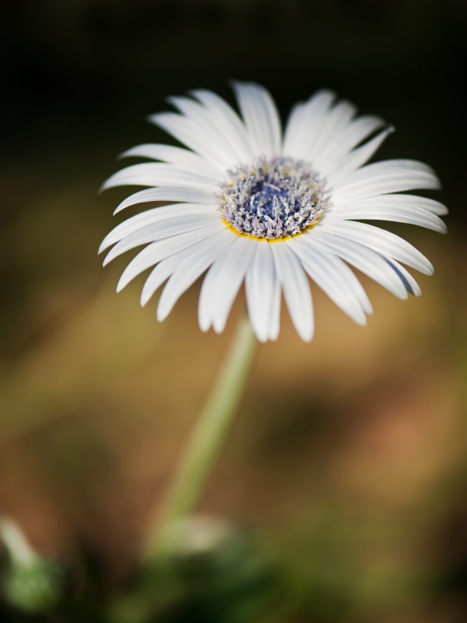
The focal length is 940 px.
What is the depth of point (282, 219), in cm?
17.1
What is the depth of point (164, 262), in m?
0.157
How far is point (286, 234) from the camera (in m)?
0.168
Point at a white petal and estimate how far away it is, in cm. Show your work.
Location: (387, 212)
Edge pixels: (332, 209), (444, 224)
Size in the image = sqrt((444 - 332)**2 + (224 - 209)**2) = 113 px
Real size ~ 2.0 cm
Distance = focal length * real size / size in the image = 940 * 2.0 / 113 = 16.6 cm
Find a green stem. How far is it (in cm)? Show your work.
Location: (205, 441)
Edge pixels: (149, 558), (249, 322)
Size in the image = sqrt((249 - 149)**2 + (558 - 322)**2) = 256 px
Real size ~ 5.1 cm
Distance = focal length * real size / size in the image = 940 * 5.1 / 256 = 18.7 cm
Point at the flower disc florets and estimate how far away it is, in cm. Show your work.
Location: (272, 198)
Edge pixels: (217, 203), (324, 193)
Size in the image = sqrt((324 - 217)**2 + (203 - 193)**2) = 107 px
Real size ~ 2.0 cm
Distance = focal length * real size / size in the image = 940 * 2.0 / 107 = 17.6 cm
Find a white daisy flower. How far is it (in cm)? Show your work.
Location: (271, 209)
Edge pixels: (117, 209), (446, 211)
Size in the image = sqrt((446 - 117)**2 + (211 - 209)**2) = 329 px
Real size ~ 6.0 cm
Distance = focal length * real size / size in the image = 940 * 6.0 / 329 = 17.1 cm
